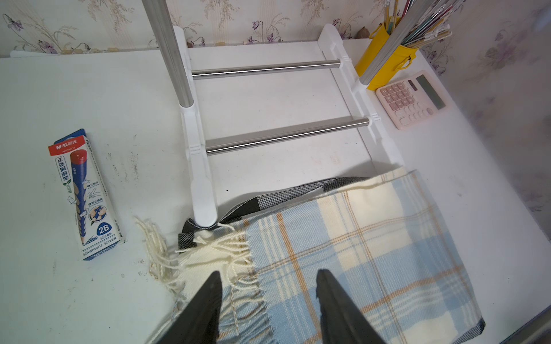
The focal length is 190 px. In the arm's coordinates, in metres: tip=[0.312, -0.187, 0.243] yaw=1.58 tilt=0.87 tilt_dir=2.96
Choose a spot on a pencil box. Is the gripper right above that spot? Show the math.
Pencil box: pixel (83, 196)
Spot straight below the gripper: (241, 261)
Gap right in the image ~ -0.234 m
Gap up in the image ~ 0.084 m
Image right, in the arm's axes = (cos(yaw), sin(yaw)) = (cos(1.58), sin(1.58)) = (-0.009, 1.000)
Image up, in the arm's axes = (-sin(yaw), cos(yaw)) = (-1.000, -0.009)
Move = gap right * image right + gap up * image up = -0.234 * (-0.009, 1.000) + 0.084 * (-1.000, -0.009) = (-0.082, -0.235) m
New position = tip + move = (0.312, -0.187) + (-0.082, -0.235) = (0.230, -0.422) m
Length of the move = sqrt((-0.082)**2 + (-0.235)**2) = 0.249 m
Lined up (within 0.02 m)? 0.249 >= 0.02, so no
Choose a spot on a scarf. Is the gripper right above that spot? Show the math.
Scarf: pixel (357, 253)
Spot straight below the gripper: (241, 261)
Gap right in the image ~ 0.191 m
Gap up in the image ~ 0.008 m
Image right, in the arm's axes = (cos(yaw), sin(yaw)) = (cos(1.58), sin(1.58)) = (-0.009, 1.000)
Image up, in the arm's axes = (-sin(yaw), cos(yaw)) = (-1.000, -0.009)
Move = gap right * image right + gap up * image up = 0.191 * (-0.009, 1.000) + 0.008 * (-1.000, -0.009) = (-0.010, 0.191) m
New position = tip + move = (0.312, -0.187) + (-0.010, 0.191) = (0.302, 0.004) m
Length of the move = sqrt((-0.010)**2 + 0.191**2) = 0.191 m
Lined up (within 0.02 m)? 0.191 >= 0.02, so no
